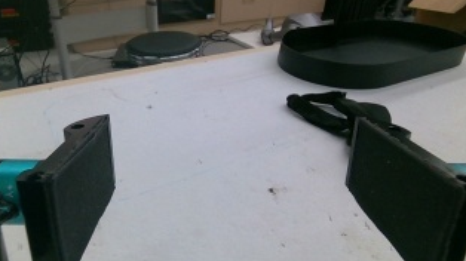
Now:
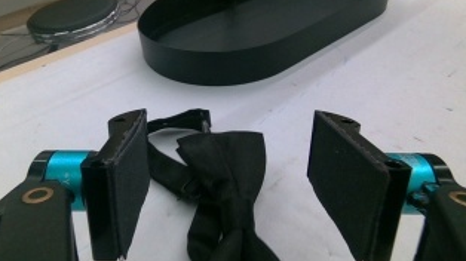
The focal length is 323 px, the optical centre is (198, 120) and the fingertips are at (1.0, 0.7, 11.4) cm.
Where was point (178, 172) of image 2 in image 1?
[338, 122]
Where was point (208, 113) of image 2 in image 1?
[343, 95]
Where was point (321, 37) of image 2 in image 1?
[412, 70]
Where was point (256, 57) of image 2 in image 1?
[368, 72]
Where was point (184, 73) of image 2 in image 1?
[315, 76]
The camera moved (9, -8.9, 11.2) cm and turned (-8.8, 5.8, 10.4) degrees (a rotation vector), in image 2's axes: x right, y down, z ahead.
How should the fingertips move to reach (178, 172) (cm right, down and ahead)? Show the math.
Match in image 1: (338, 122)
Lens distortion: small
Corrected for the turn = (338, 122) rotated by (8.8, -5.8, -10.4) degrees = (296, 51)
Disparity in y = 51 - 172 = -121 px
Pixels from centre = 51 - 120 = -69 px
Depth = (focal length × move down - pixels from centre × move ahead) / disparity = (323 × (-8.9) - (-69) × 11.2) / (-121) = (-2874.7 - (-772.8)) / (-121) = -2101.9 / (-121) = 17.4 cm
Right of the camera = (x - centre x) × depth / focal length = (178 - 198) × 17.4 / 323 = -1.1 cm
Down from the camera = (y - centre y) × depth / focal length = (172 - 120) × 17.4 / 323 = 2.8 cm
Offset = (right, down, depth) - fingertips = (-1.1, 2.8, 17.4) - (1.0, 0.7, 11.4) = (-2.1, 2.1, 6.0) cm
Would the fingertips close on that exact spot? no
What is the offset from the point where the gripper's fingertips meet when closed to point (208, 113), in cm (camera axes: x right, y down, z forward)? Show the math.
Match in image 1: (343, 95)
Lens distortion: small
Corrected for the turn = (343, 95) rotated by (8.8, -5.8, -10.4) degrees = (298, 23)
Disparity in x = 298 - 208 = 90 px
Pixels from centre = 298 - 198 = 100 px
Depth = (focal length × move right - pixels from centre × move ahead) / disparity = (323 × 9 - 100 × 11.2) / 90 = (2907 - 1120) / 90 = 1787 / 90 = 19.9 cm
Right of the camera = (x - centre x) × depth / focal length = (208 - 198) × 19.9 / 323 = 0.6 cm
Down from the camera = (y - centre y) × depth / focal length = (113 - 120) × 19.9 / 323 = -0.4 cm
Offset = (right, down, depth) - fingertips = (0.6, -0.4, 19.9) - (1.0, 0.7, 11.4) = (-0.4, -1.1, 8.5) cm
Would the fingertips close on that exact spot? no
